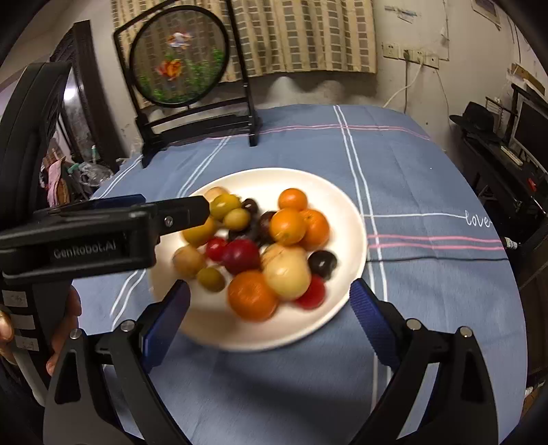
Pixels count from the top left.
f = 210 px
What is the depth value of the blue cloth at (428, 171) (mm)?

290 mm

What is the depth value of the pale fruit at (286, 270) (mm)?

160 mm

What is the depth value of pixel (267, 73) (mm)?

861 mm

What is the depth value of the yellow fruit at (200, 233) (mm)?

220 mm

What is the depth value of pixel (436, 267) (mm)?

180 mm

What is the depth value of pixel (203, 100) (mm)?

1043 mm

